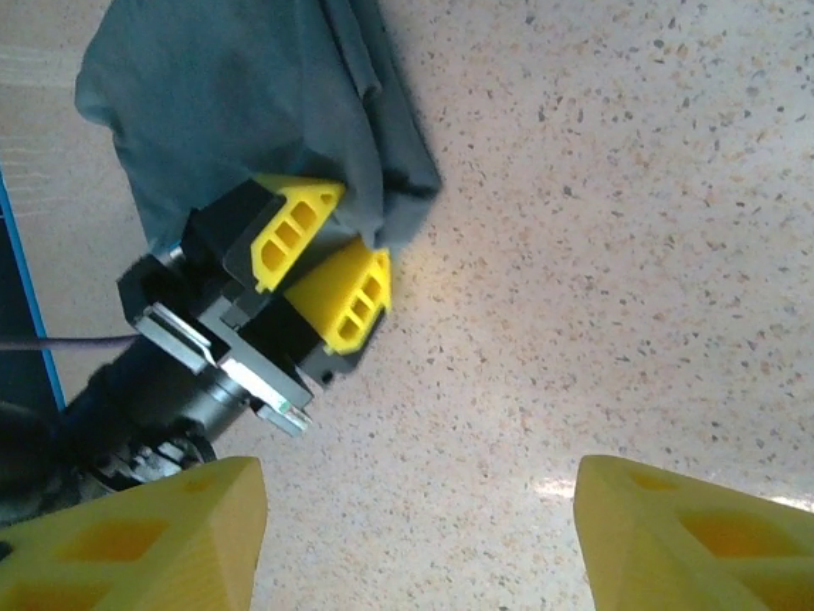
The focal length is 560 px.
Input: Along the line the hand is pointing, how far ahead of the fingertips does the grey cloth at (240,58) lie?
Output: 21.7 centimeters
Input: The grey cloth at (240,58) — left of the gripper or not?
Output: yep
